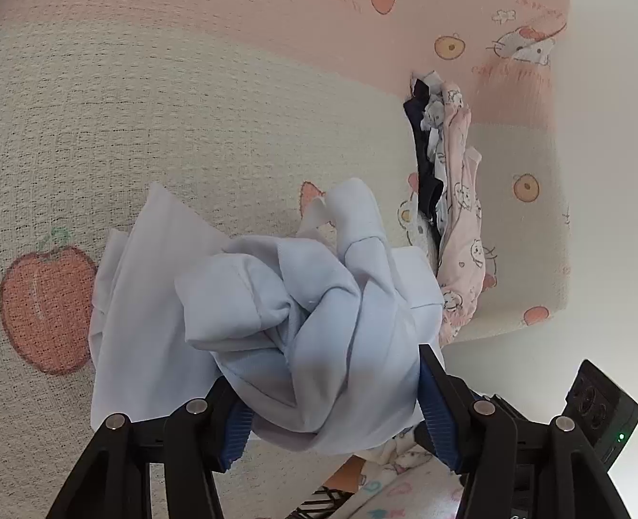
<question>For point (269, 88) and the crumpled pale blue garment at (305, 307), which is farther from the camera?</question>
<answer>point (269, 88)</answer>
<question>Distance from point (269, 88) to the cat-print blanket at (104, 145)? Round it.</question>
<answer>about 5 inches</answer>
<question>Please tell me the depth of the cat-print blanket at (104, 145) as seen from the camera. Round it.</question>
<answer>about 4 inches</answer>
